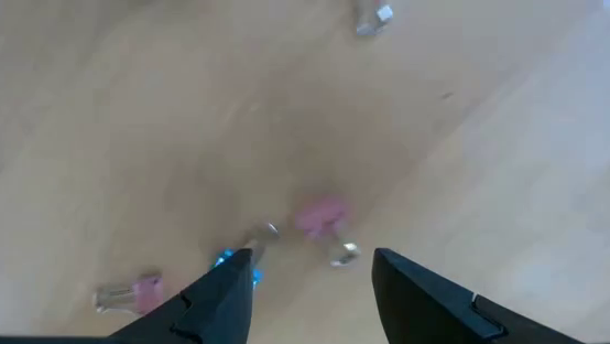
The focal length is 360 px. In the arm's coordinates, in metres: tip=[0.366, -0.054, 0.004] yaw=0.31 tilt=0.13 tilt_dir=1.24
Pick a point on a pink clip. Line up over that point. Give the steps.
Pink clip: pixel (323, 216)
Spot straight below the gripper: (297, 247)
Error right in the image: about 0.009 m
Error up in the image: about 0.011 m
Image right, in the arm's axes = (cos(yaw), sin(yaw)) = (cos(0.31), sin(0.31)) = (0.952, 0.305)
Image up, in the arm's axes = (-sin(yaw), cos(yaw)) = (-0.305, 0.952)
Move = error right * image right + error up * image up = 0.009 * (0.952, 0.305) + 0.011 * (-0.305, 0.952) = (0.005, 0.013) m
Goal = tip + move = (0.366, -0.054) + (0.005, 0.013) = (0.371, -0.041) m
Length of the move = sqrt(0.005^2 + 0.013^2) = 0.014 m
Lined up to begin with (within 0.02 m)? 0.014 < 0.02, so yes
